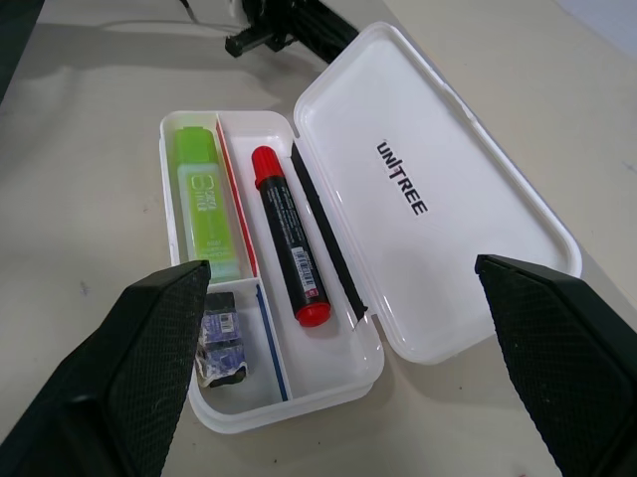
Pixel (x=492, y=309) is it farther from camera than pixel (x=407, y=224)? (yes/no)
no
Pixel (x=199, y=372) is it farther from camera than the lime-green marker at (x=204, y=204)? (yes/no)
no
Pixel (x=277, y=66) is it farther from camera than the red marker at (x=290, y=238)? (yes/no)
yes
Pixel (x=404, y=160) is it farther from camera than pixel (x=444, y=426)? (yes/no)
yes
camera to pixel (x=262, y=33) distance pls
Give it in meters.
0.303m
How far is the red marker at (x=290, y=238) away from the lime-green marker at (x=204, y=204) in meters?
0.054m
